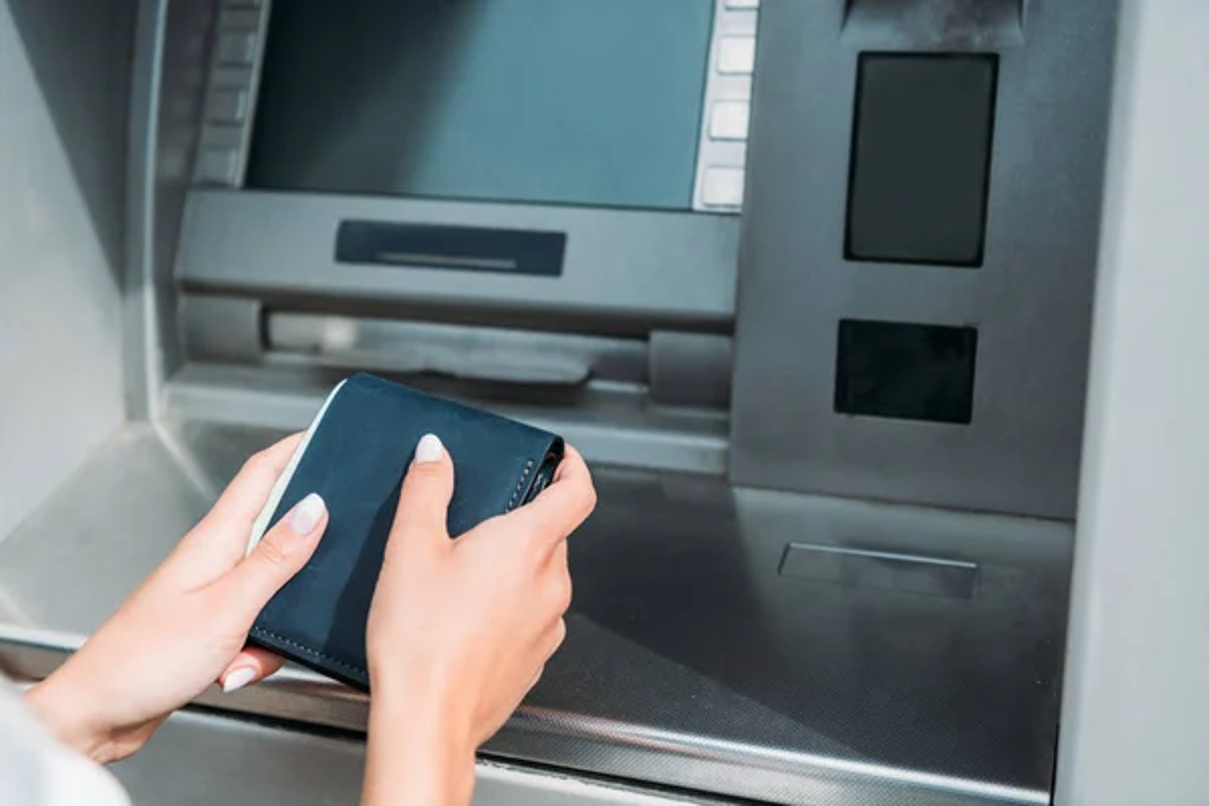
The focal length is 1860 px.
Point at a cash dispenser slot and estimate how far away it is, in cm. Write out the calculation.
Pixel: (464, 353)
Edge pixels: (186, 325), (730, 373)
Size in the image = sqrt((730 - 186)^2 + (373 - 325)^2) = 546 px
Physical size ≈ 28.5 cm
Depth = focal length * physical size / size in the image = 1860 * 28.5 / 546 = 97.1 cm
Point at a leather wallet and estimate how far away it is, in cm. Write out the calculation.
Pixel: (369, 500)
Edge pixels: (256, 641), (470, 408)
Size in the image = sqrt((470 - 256)^2 + (641 - 408)^2) = 316 px
Physical size ≈ 12.2 cm
Depth = focal length * physical size / size in the image = 1860 * 12.2 / 316 = 71.8 cm
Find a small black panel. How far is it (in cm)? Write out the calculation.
Pixel: (452, 248)
Edge pixels: (337, 240), (565, 252)
Size in the image = sqrt((565 - 337)^2 + (252 - 240)^2) = 228 px
Physical size ≈ 11.8 cm
Depth = focal length * physical size / size in the image = 1860 * 11.8 / 228 = 96.3 cm
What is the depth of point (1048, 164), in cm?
87.0
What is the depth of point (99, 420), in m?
0.97
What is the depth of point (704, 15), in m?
0.95
